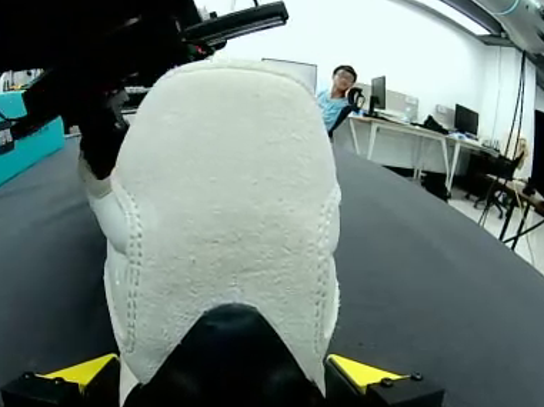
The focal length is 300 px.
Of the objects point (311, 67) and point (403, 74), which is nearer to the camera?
point (311, 67)

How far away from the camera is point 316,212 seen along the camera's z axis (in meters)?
0.076

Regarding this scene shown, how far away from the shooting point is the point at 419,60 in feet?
11.175

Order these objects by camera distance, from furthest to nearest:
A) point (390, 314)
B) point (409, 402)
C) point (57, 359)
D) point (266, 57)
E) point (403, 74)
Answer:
point (403, 74), point (266, 57), point (390, 314), point (57, 359), point (409, 402)

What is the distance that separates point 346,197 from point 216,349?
1.027 ft

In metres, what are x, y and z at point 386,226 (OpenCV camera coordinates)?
(0.117, 0.020, 0.292)

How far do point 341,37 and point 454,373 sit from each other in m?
3.672

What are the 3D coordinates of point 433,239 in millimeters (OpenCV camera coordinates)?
(166, 30, 276)

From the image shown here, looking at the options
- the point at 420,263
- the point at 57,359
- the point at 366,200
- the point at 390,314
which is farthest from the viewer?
the point at 366,200

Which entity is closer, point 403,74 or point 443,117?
point 403,74

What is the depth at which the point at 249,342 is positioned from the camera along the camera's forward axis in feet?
0.227

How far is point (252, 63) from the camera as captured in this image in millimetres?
75

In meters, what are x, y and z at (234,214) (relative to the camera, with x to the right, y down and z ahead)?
(-0.009, 0.003, 0.072)

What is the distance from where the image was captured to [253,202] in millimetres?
72

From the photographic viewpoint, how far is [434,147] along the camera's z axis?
385.8 centimetres

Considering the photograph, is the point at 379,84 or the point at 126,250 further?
the point at 379,84

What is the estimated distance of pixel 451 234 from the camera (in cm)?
29.4

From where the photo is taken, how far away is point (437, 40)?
3.360 metres

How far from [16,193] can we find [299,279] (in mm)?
426

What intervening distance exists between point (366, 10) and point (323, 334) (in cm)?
399.9

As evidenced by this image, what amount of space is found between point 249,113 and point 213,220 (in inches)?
1.10

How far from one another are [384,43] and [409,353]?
398.8 cm

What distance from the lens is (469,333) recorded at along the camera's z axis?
0.493 ft
